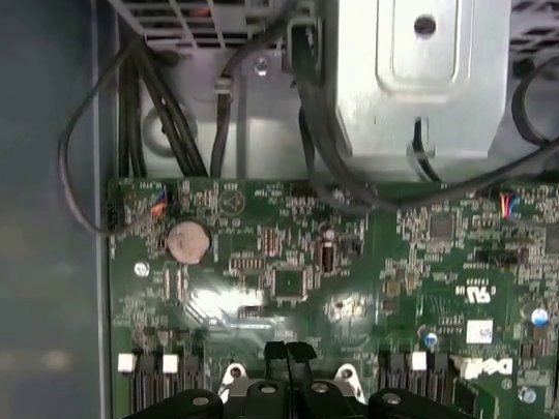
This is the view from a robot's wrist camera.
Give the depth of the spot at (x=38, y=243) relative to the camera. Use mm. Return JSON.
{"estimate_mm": 139}
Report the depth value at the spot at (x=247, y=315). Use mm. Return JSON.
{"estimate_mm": 204}
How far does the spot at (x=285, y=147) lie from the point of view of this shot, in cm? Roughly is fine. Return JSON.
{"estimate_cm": 21}
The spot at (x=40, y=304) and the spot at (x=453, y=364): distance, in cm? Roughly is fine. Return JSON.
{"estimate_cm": 18}
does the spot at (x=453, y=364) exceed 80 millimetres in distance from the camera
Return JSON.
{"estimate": true}
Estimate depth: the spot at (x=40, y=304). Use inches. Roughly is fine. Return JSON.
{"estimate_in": 6}
